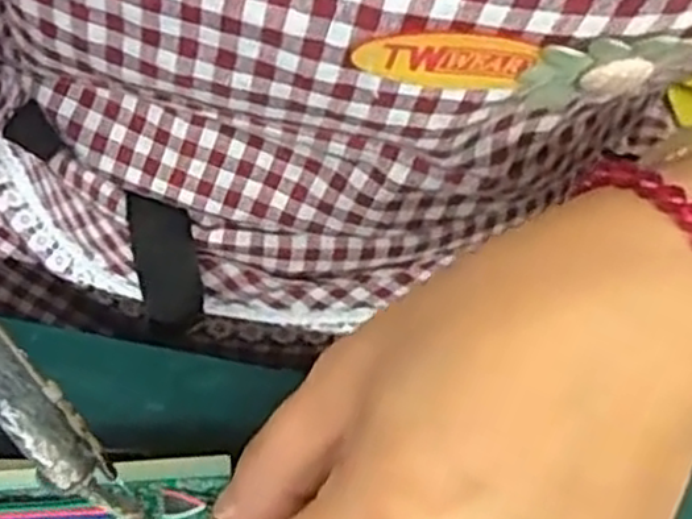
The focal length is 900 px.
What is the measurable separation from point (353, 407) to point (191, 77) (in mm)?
97

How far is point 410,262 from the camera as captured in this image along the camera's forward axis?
1.151 ft

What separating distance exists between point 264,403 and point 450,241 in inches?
4.28

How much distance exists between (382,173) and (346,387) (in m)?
0.097

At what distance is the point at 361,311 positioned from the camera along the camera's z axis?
1.205 ft

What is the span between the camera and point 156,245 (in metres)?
0.332

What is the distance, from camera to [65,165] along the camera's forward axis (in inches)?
13.78

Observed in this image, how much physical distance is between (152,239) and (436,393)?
17.6 cm

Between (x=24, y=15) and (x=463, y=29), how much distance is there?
0.382 ft

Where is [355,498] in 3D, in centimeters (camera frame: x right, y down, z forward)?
(0.1, 4.6, 17.9)

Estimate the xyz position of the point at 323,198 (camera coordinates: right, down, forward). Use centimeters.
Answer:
(-0.9, -2.1, 30.5)

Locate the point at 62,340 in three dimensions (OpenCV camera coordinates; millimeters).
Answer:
(-91, 26, 281)

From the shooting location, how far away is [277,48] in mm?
220

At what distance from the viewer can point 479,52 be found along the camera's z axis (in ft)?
0.703

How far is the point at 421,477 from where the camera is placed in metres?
0.177

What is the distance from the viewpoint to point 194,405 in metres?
0.283

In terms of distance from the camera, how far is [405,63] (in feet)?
0.714

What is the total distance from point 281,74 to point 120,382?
116 millimetres
